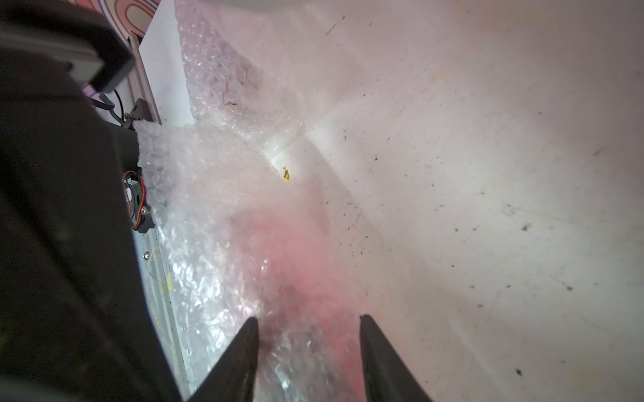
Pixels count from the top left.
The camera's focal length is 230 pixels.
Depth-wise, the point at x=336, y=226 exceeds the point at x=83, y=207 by 10.1 cm.
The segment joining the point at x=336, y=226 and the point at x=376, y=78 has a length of 9.6 cm.
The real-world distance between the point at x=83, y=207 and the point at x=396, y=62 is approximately 16.4 cm.
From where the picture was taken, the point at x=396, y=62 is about 14.4 cm away.
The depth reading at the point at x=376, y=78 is 15.0 cm.
